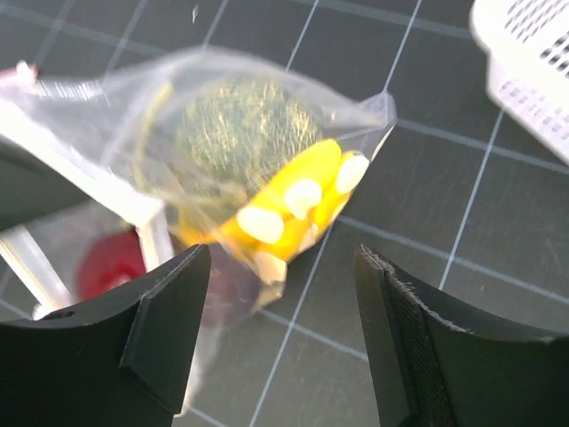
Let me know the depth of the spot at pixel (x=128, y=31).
424 millimeters.
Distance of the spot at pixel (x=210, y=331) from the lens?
338 millimeters.
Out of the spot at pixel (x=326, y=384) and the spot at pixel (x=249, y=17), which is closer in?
The spot at pixel (x=326, y=384).
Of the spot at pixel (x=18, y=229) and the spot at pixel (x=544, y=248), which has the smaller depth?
The spot at pixel (x=18, y=229).
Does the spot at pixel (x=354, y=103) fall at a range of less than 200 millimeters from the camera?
No.
